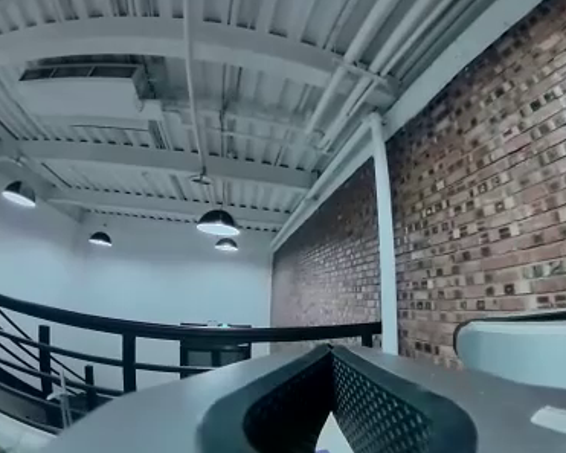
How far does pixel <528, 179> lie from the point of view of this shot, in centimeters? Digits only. 57.5
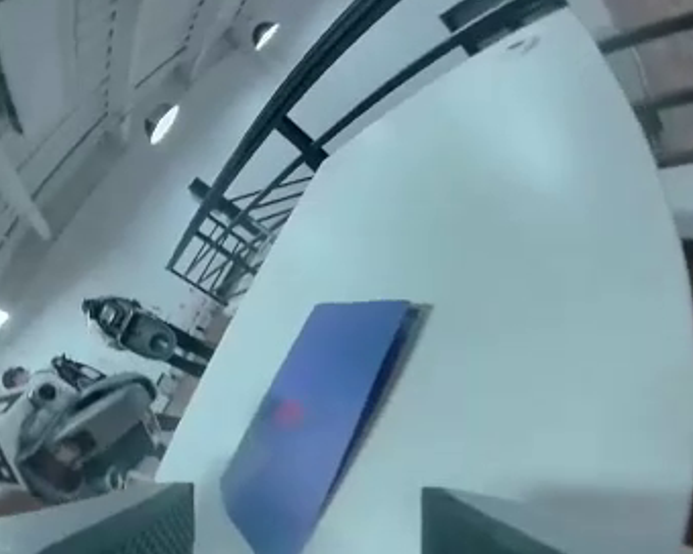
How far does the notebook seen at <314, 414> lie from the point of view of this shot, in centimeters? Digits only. 21.1
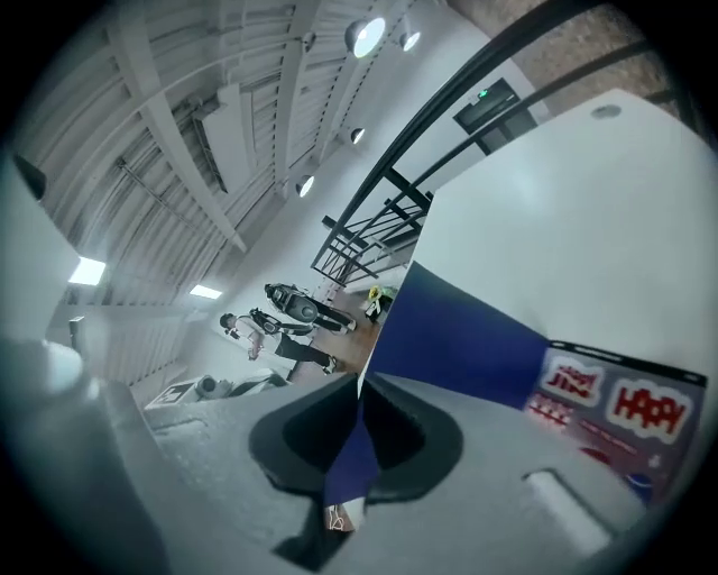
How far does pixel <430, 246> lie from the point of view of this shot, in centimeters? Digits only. 37.0
